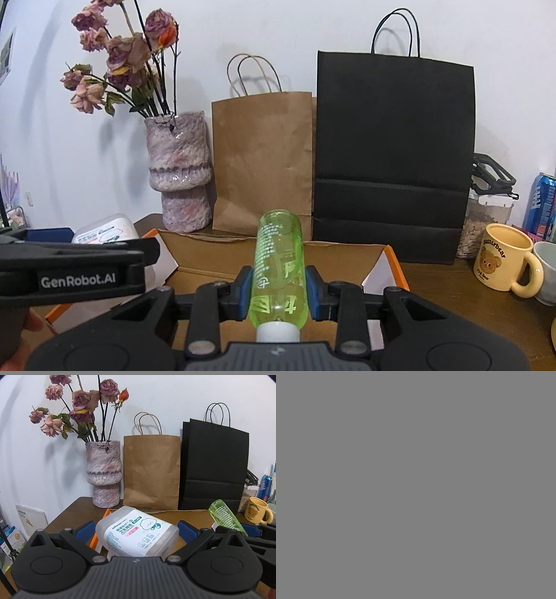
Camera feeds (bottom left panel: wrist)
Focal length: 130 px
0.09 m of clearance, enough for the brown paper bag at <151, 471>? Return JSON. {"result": false}
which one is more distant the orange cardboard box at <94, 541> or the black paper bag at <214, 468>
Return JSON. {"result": "black paper bag"}
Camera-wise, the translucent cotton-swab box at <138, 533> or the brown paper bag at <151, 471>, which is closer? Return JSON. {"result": "translucent cotton-swab box"}
